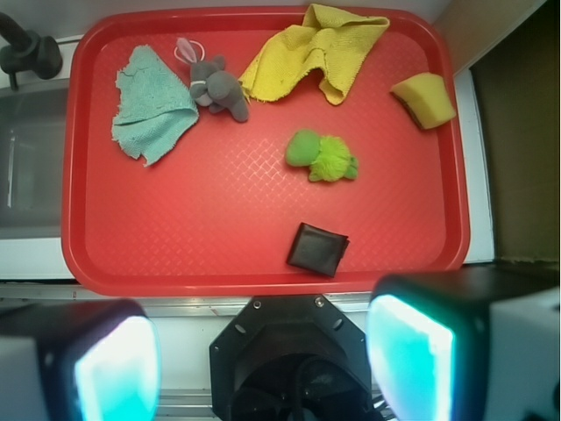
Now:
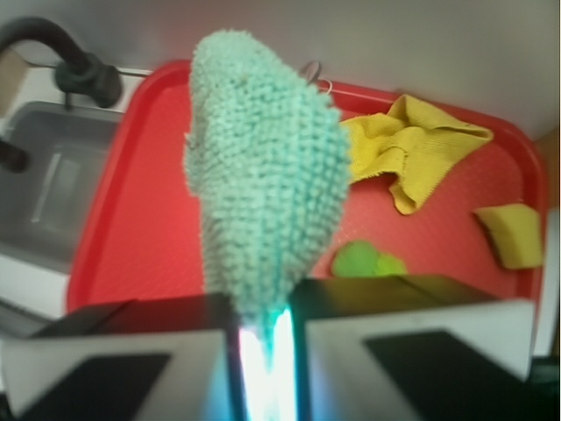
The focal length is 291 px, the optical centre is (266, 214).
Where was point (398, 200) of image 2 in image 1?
[328, 94]
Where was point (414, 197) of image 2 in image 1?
[340, 87]
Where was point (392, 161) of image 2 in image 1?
[315, 60]
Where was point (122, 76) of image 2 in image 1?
[60, 45]
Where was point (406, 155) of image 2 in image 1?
[324, 53]
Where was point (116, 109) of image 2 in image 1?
[60, 76]
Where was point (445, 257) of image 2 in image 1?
[375, 132]
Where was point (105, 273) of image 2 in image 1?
[94, 219]
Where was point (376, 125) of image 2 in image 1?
[294, 36]
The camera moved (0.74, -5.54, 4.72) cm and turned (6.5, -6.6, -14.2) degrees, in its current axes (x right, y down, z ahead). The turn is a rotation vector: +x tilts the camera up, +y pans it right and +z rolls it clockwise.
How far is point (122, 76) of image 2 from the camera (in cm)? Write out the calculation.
Same point in image 1: (60, 45)
Lens distortion: too large to triangulate
Depth ~ 32.8 cm
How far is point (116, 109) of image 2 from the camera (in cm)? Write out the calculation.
Same point in image 1: (60, 76)
Lens distortion: too large to triangulate
Depth ~ 32.9 cm
